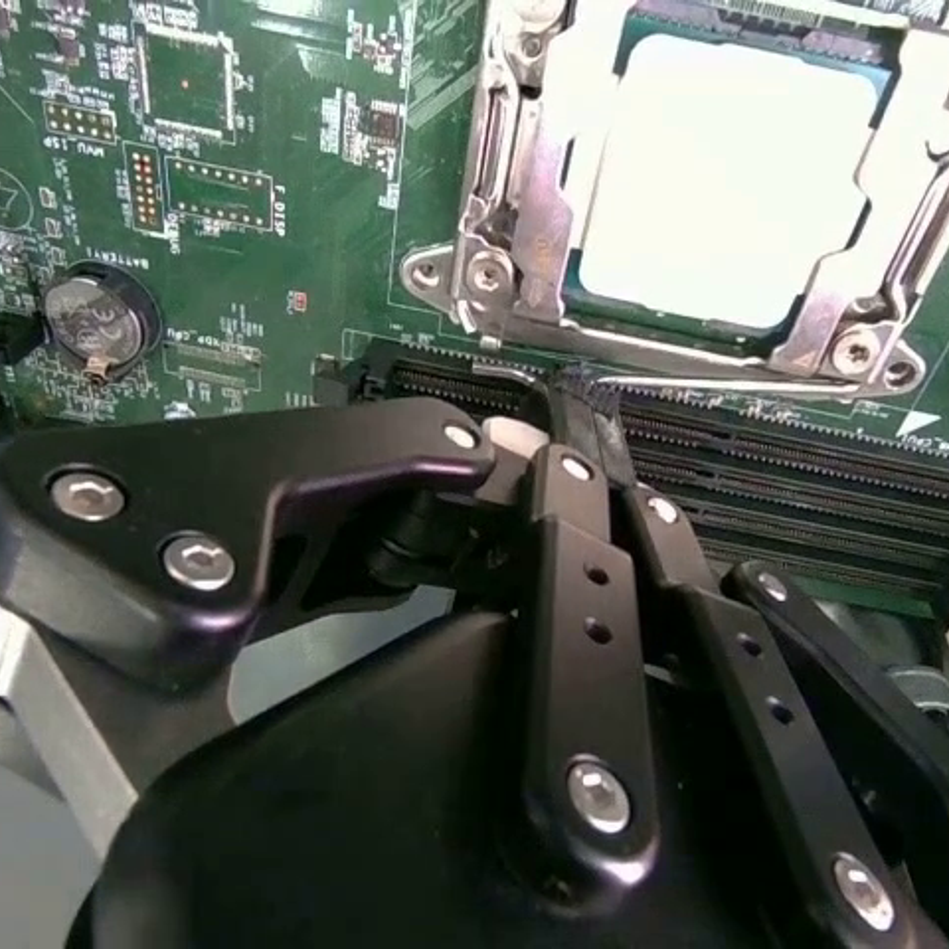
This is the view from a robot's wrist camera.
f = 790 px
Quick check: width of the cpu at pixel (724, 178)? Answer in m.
0.043
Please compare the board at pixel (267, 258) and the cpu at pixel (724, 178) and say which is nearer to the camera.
cpu
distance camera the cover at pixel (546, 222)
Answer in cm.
13.5
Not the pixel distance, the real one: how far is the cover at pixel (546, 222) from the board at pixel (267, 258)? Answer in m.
0.056
